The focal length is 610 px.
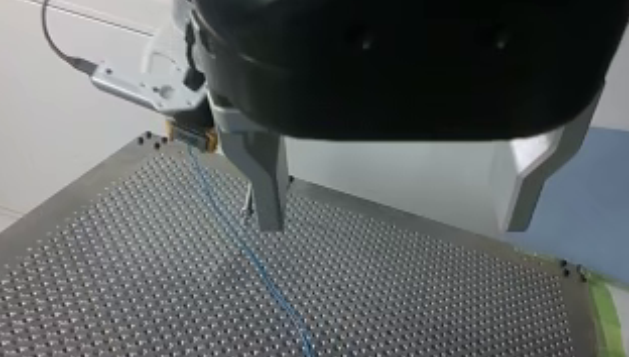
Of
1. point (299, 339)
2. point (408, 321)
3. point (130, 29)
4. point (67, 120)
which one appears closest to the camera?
point (299, 339)

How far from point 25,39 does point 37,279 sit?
1104 millimetres

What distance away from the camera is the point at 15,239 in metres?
0.800

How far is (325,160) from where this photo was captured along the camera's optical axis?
1.584 meters

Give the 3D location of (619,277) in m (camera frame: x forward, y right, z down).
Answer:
(1.033, 0.527, 0.171)

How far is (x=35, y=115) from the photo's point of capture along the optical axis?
174.5cm

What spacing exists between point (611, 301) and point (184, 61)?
2.529ft

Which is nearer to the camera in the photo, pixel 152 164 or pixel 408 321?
pixel 408 321

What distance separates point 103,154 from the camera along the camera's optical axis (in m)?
1.749

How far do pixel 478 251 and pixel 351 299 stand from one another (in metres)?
0.293

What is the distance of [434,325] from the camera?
0.817 m

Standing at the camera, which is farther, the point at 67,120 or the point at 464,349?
the point at 67,120

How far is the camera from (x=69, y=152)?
177.3cm

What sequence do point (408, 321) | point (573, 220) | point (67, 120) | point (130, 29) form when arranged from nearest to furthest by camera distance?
point (408, 321), point (573, 220), point (130, 29), point (67, 120)

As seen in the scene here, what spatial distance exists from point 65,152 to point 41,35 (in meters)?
0.330

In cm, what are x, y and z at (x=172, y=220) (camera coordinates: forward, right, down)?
(90.9, -20.8, 6.2)

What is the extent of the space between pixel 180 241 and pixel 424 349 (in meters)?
0.366

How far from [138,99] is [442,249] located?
584 mm

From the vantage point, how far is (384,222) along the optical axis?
1029 millimetres

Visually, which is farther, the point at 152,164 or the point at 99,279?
the point at 152,164

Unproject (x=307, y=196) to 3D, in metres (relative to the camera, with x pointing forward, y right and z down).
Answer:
(1.055, -0.012, 0.031)

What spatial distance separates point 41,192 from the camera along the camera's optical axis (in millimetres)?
1863

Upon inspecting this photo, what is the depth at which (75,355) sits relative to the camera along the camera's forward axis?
65.4 centimetres
